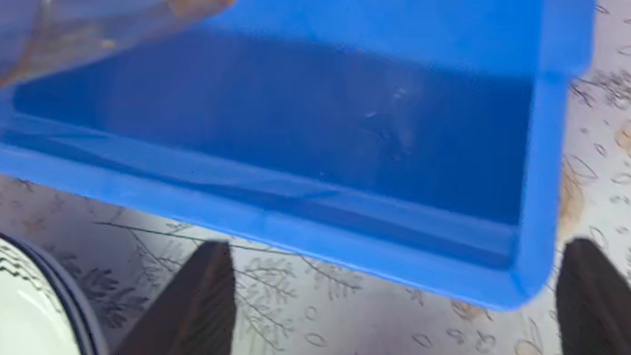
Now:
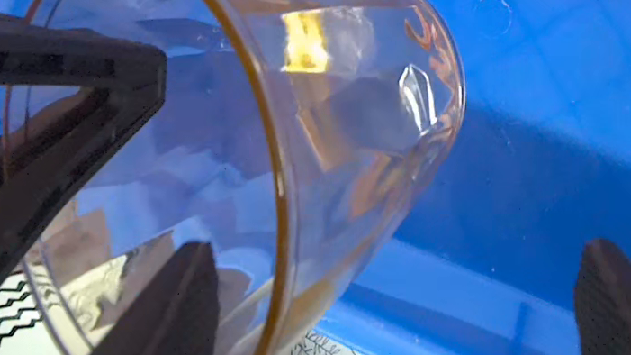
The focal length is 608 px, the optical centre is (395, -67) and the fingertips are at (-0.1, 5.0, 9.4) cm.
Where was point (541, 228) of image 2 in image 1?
[347, 129]
